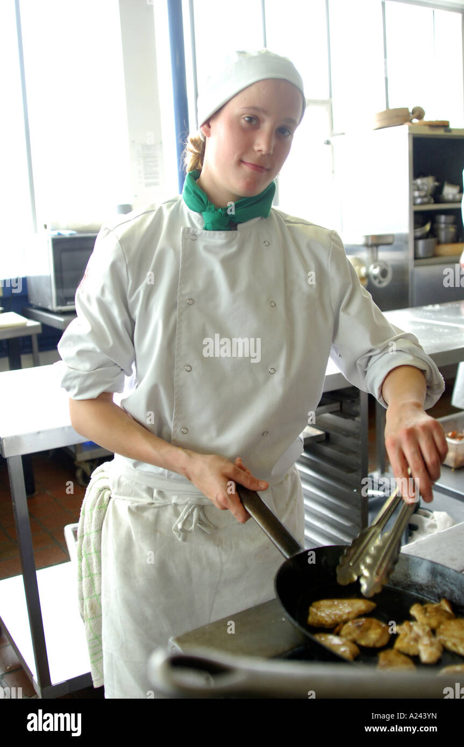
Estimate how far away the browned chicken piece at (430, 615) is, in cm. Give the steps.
Edges: (410, 615), (455, 615)
True size ≈ 6.5 cm
Size in pixels = 455 - 410 = 45 px
Focal length ≈ 630 px
Depth = focal length * true size / size in pixels = 630 * 6.5 / 45 = 91.0 cm
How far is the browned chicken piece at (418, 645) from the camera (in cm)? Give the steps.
Edges: (396, 629), (442, 652)
True size ≈ 7.0 cm
Size in pixels = sqrt((442 - 396)^2 + (652 - 629)^2) = 51 px
Depth = focal length * true size / size in pixels = 630 * 7.0 / 51 = 86.5 cm
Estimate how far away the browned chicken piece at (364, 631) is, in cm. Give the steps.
Edges: (345, 623), (387, 643)
True size ≈ 6.7 cm
Size in pixels = sqrt((387 - 345)^2 + (643 - 623)^2) = 47 px
Depth = focal length * true size / size in pixels = 630 * 6.7 / 47 = 89.8 cm
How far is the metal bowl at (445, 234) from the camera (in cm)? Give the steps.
Edges: (434, 234), (456, 234)
True size ≈ 19.9 cm
Size in pixels = 456 - 434 = 22 px
Depth = focal length * true size / size in pixels = 630 * 19.9 / 22 = 569.9 cm
